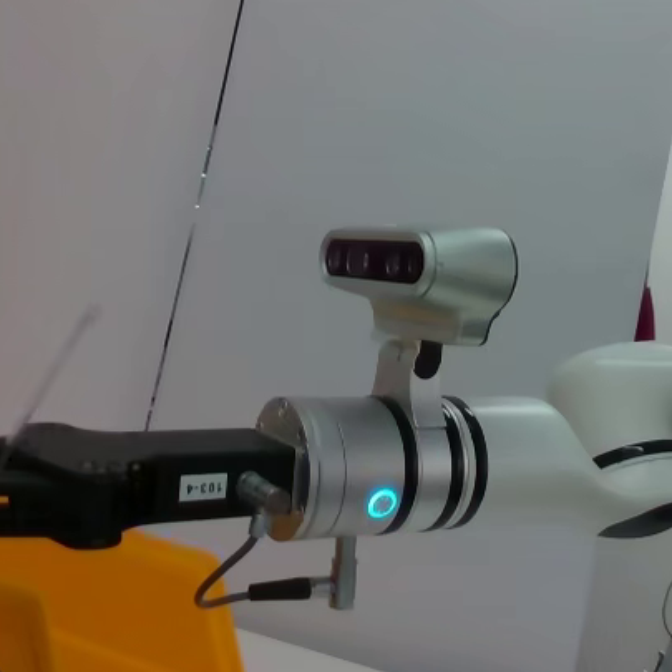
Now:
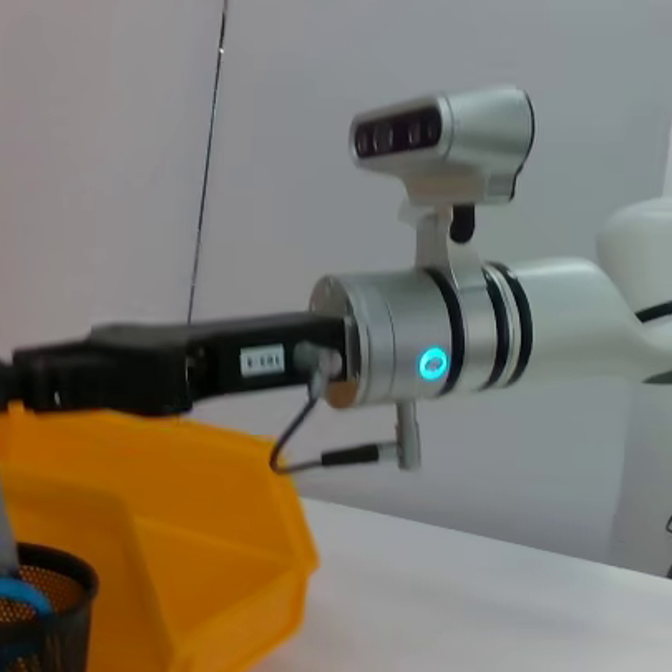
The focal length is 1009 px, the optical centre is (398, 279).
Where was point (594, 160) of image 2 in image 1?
[569, 298]
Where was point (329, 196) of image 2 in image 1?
[301, 315]
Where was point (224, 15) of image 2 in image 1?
[214, 132]
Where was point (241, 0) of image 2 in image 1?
[232, 119]
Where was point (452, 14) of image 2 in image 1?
[436, 147]
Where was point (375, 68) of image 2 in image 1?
[358, 193]
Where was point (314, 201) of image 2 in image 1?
[286, 319]
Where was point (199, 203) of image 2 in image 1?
[170, 313]
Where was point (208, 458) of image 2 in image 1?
[141, 572]
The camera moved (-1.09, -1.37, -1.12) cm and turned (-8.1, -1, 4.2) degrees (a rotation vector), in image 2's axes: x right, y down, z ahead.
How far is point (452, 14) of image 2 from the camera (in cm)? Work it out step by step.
Same point in image 1: (436, 147)
Lens distortion: small
Corrected for the turn = (436, 147) rotated by (8.1, 1, -4.2) degrees = (440, -5)
Shift in y = -5 - 14 = -19 px
Pixels from centre = -5 - 279 = -284 px
Depth = (focal length * move down - pixels from centre * move ahead) / shift = (1009 * (-1.37) - (-284) * (-1.12)) / (-19) = (-1382.33 - 318.08) / (-19) = -1700.41 / (-19) = 89.5 cm
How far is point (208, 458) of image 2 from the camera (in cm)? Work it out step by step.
Same point in image 1: (141, 572)
Lens distortion: small
Corrected for the turn = (141, 572) rotated by (8.1, 1, -4.2) degrees = (184, 438)
Shift in x = 184 - 208 = -24 px
Pixels from centre = 184 - 398 = -214 px
Depth = (focal length * move right - pixels from centre * move ahead) / shift = (1009 * (-1.09) - (-214) * (-1.12)) / (-24) = (-1099.81 - 239.68) / (-24) = -1339.49 / (-24) = 55.8 cm
